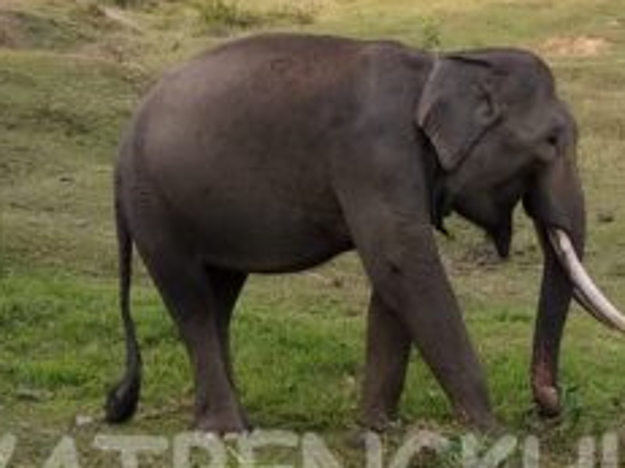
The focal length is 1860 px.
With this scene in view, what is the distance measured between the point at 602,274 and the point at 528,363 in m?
3.99

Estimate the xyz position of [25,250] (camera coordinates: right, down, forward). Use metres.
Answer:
(-2.04, 0.12, 13.32)

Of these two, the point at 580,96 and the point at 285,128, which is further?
the point at 580,96

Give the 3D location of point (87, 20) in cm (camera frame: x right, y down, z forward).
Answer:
(-330, -314, 2749)

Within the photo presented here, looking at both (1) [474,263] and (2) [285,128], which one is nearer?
(2) [285,128]

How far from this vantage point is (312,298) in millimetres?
12972

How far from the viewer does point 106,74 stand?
21.5 metres

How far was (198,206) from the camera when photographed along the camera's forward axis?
9514 mm

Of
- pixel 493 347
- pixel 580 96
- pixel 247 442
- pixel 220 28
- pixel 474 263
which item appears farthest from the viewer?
pixel 220 28

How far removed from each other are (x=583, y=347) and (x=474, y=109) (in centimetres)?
276

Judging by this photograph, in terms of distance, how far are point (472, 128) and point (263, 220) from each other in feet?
3.86

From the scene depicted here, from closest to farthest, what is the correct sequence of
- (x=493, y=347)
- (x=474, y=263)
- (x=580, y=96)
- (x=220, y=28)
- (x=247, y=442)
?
(x=247, y=442) → (x=493, y=347) → (x=474, y=263) → (x=580, y=96) → (x=220, y=28)

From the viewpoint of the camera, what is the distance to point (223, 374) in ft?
31.2

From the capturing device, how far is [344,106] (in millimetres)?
9157

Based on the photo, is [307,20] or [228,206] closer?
[228,206]

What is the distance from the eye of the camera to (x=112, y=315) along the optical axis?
11640 mm

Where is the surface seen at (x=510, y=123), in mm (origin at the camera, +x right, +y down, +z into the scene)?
(978, -549, 9174)

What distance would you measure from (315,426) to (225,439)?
2.71ft

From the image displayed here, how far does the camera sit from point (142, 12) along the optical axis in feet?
101

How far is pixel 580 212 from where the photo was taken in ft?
31.0

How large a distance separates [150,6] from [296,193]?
22716 millimetres

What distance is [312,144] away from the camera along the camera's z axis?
30.2 ft

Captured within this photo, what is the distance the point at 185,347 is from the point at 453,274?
13.8ft
